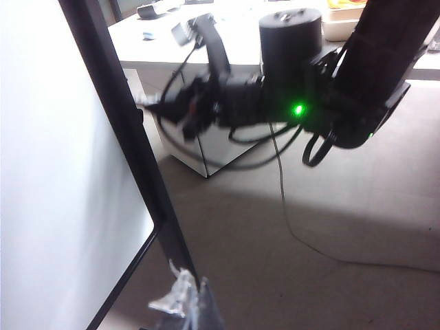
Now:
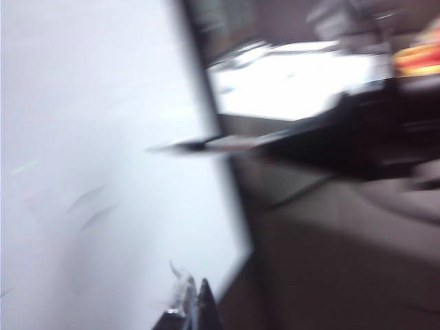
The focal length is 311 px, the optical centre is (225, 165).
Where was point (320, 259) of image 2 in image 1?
[254, 226]
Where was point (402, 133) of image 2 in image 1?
moved
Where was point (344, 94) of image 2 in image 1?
moved
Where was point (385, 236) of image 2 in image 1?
[316, 196]
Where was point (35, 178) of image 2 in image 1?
out of view
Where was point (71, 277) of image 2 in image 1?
out of view
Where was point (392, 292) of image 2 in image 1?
[327, 250]
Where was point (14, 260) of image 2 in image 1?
out of view
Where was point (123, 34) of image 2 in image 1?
out of view
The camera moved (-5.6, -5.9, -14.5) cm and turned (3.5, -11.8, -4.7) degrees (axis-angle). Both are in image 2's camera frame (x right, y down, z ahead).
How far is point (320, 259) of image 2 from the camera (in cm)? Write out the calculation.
In image 1: (254, 226)
Lens distortion: small
Without the rotation = (254, 226) rotated by (-3.5, 11.8, 4.7) degrees = (315, 254)
Shift in x = 315 − 320 = -5 px, too small to triangulate
Depth ≈ 139.8 cm
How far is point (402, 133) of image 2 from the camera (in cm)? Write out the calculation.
In image 1: it moved, so can't triangulate
Depth ≈ 19.7 cm
